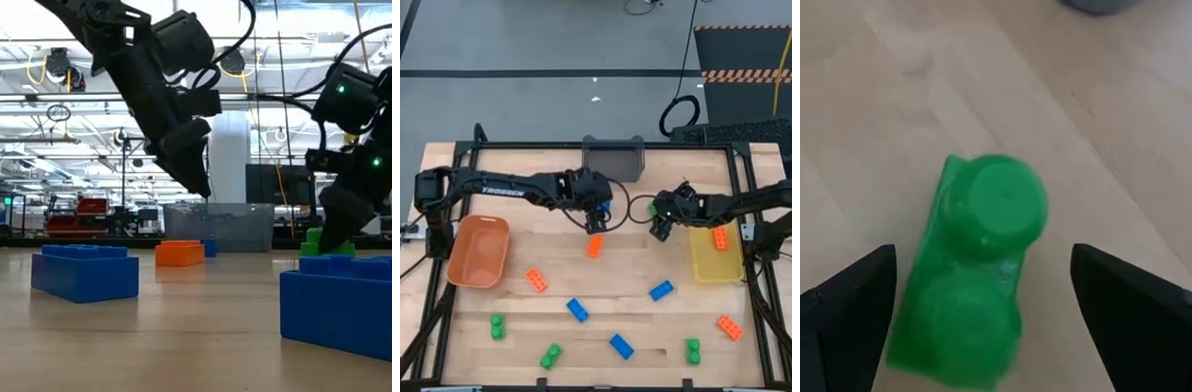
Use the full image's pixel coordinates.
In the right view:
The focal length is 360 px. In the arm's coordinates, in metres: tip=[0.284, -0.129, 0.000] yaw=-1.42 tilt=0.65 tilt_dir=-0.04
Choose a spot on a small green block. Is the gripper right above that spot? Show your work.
Small green block: at (979, 277)
Spot straight below the gripper: (983, 258)
Gap right in the image ≈ -0.006 m
Gap up in the image ≈ -0.007 m
Image right, in the arm's axes = (cos(yaw), sin(yaw)) = (cos(-1.42), sin(-1.42)) = (0.150, -0.989)
Image up, in the arm's axes = (-sin(yaw), cos(yaw)) = (0.989, 0.150)
Move = gap right · image right + gap up · image up = -0.006 · (0.150, -0.989) + (-0.007) · (0.989, 0.150) = (-0.008, 0.005) m
Goal = tip + move = (0.284, -0.129) + (-0.008, 0.005) = (0.276, -0.124) m
Length of the move = √((-0.008)² + 0.005²) = 0.009 m
Lined up (within 0.02 m)? 0.009 < 0.02, so yes
